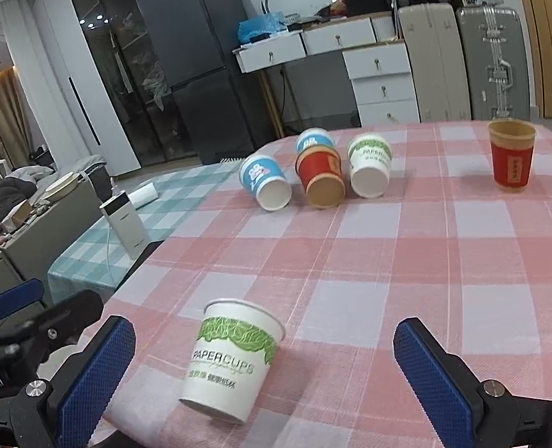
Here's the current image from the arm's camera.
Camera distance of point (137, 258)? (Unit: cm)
71.7 centimeters
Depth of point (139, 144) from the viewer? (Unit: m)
2.827 meters
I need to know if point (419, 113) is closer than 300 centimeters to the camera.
yes
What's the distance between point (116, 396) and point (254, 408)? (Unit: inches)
6.0 inches
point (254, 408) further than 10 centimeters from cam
yes
